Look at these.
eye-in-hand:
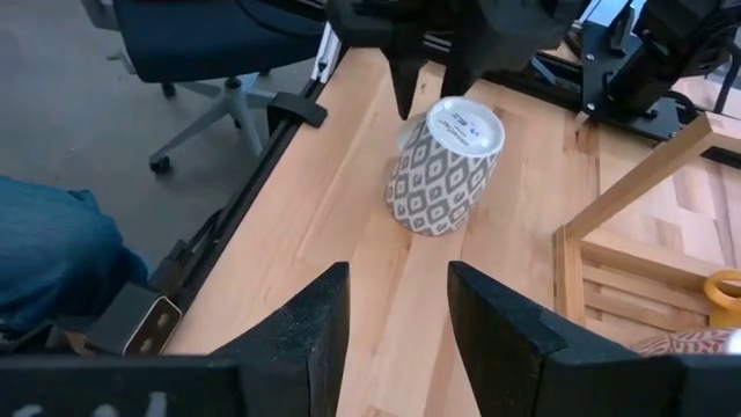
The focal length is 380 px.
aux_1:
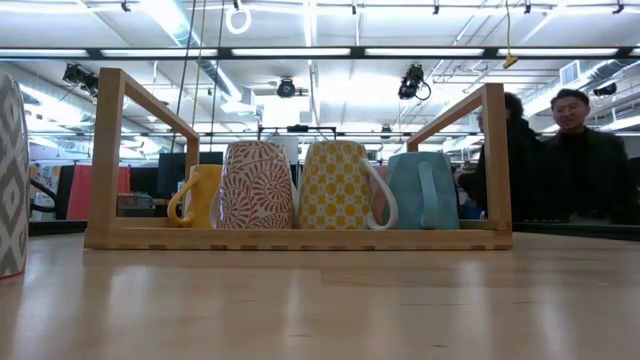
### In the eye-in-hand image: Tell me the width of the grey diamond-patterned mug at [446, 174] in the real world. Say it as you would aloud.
eight centimetres

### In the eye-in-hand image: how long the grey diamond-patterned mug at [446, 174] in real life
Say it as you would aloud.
thirteen centimetres

